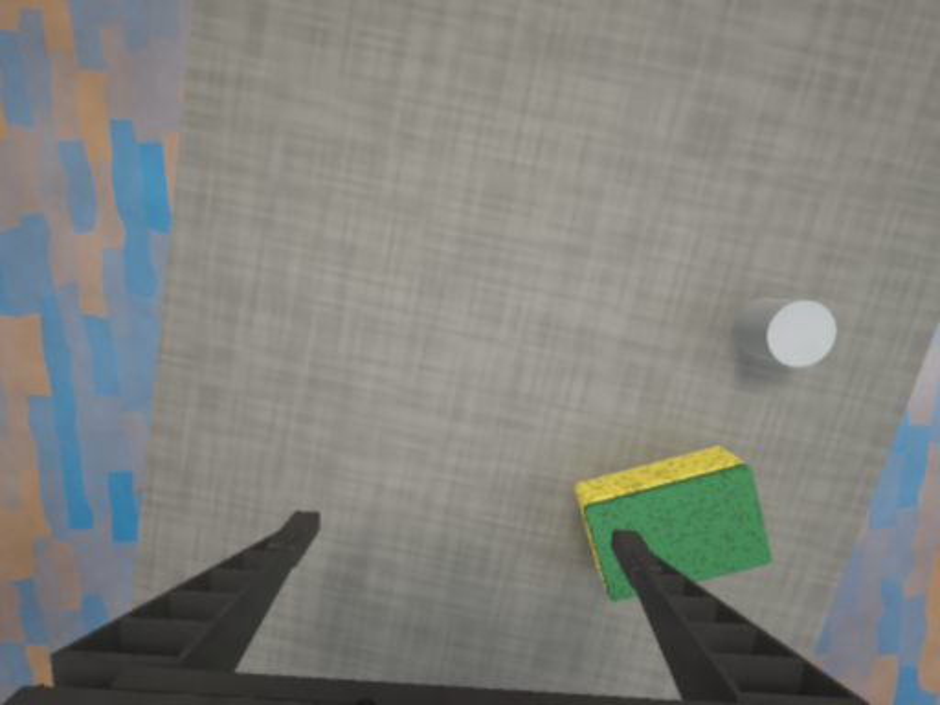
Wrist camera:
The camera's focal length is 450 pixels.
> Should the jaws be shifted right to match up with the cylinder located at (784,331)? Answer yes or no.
yes
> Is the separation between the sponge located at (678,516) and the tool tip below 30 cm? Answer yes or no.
yes
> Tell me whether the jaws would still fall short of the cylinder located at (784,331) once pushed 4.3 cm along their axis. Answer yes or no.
yes
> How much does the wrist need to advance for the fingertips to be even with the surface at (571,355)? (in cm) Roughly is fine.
10 cm
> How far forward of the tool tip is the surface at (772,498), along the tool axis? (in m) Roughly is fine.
0.10 m
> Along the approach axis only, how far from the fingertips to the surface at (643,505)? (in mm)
66 mm
